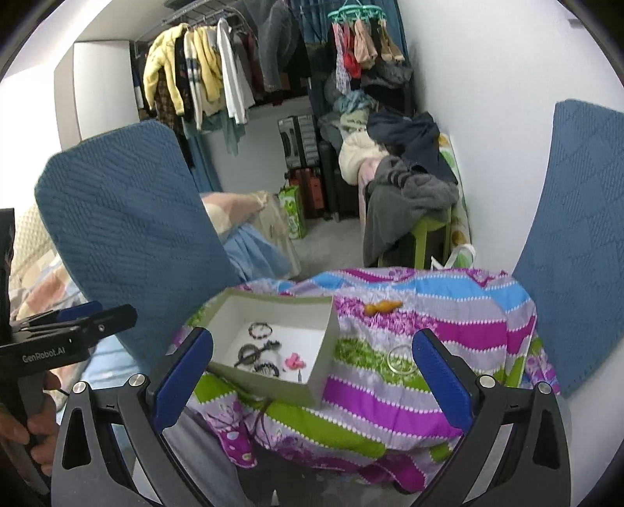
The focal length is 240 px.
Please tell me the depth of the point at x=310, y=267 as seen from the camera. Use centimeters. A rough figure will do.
145 cm
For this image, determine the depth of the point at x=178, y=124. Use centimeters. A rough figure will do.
126 cm
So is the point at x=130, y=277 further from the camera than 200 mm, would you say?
Yes
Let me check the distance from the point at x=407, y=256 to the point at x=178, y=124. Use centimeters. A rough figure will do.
163 cm
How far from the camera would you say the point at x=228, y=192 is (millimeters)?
2579 mm
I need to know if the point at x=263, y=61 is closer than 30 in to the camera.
No
